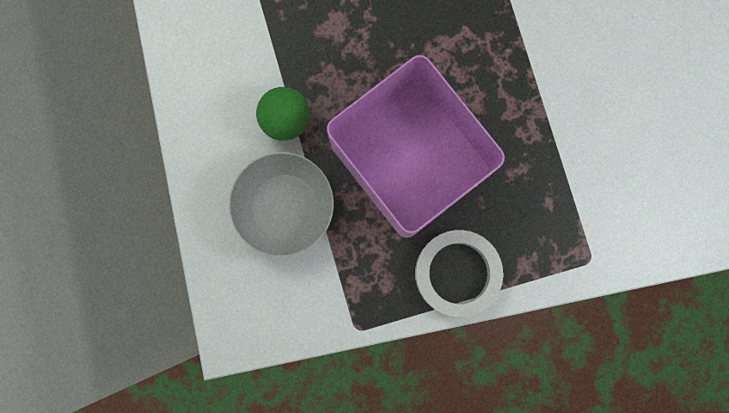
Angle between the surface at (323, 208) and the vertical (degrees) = 37 degrees
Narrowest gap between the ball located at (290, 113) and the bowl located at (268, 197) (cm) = 2 cm
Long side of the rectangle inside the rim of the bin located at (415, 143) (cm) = 16 cm
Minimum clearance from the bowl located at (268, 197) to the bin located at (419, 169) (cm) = 3 cm
